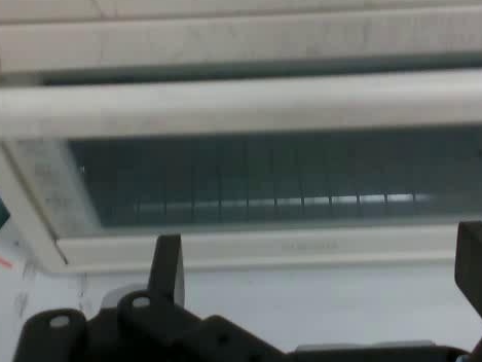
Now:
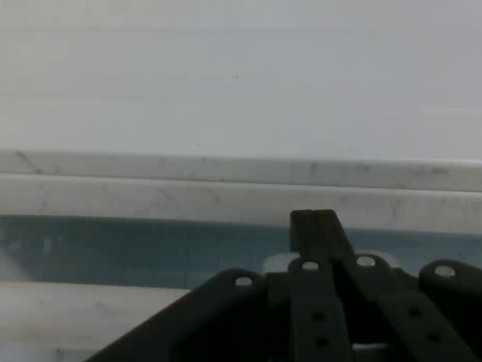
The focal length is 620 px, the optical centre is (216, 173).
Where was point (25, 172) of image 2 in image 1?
[90, 18]
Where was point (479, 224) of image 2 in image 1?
[426, 41]
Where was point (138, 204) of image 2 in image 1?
[173, 46]
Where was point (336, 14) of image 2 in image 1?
out of view
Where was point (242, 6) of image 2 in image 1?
out of view
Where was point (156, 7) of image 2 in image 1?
out of view
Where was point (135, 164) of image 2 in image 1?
[174, 1]
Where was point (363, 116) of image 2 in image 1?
out of view
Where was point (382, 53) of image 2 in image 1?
out of view
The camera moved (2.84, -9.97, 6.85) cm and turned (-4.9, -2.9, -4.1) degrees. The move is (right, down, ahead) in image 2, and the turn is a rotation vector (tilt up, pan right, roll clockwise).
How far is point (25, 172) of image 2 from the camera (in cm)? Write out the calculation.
Match in image 1: (90, 18)
Lens distortion: small
With the camera's turn undone = (90, 18) rotated by (4.9, 2.9, 4.1) degrees = (133, -46)
Shift in y = -46 - 172 = -218 px
Pixels from centre = -46 - 173 = -219 px
Depth = (focal length * move down - pixels from centre * move ahead) / shift = (620 * (-9.97) - (-219) * 6.85) / (-218) = (-6181.4 - (-1500.15)) / (-218) = -4681.25 / (-218) = 21.5 cm
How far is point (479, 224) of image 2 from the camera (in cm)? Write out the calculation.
Match in image 1: (426, 41)
Lens distortion: small
With the camera's turn undone = (426, 41) rotated by (4.9, 2.9, 4.1) degrees = (478, -1)
Shift in y = -1 - 224 = -225 px
Pixels from centre = -1 - 173 = -174 px
Depth = (focal length * move down - pixels from centre * move ahead) / shift = (620 * (-9.97) - (-174) * 6.85) / (-225) = (-6181.4 - (-1191.9)) / (-225) = -4989.5 / (-225) = 22.2 cm
